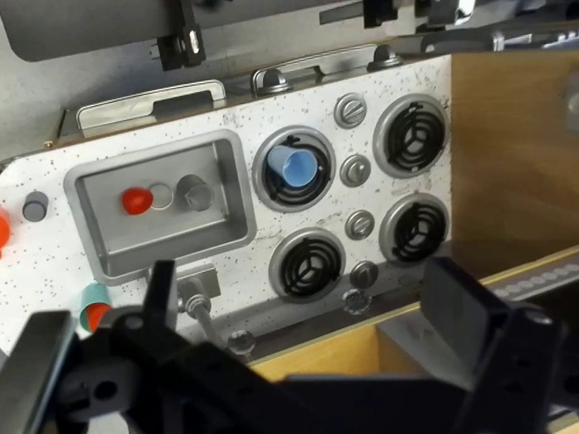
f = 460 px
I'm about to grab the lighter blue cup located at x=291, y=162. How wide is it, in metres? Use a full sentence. From the image, the width of the lighter blue cup located at x=291, y=162 is estimated at 0.048 m.
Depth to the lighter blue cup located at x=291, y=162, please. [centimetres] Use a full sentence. The lighter blue cup located at x=291, y=162 has a depth from the camera of 58.8 cm.
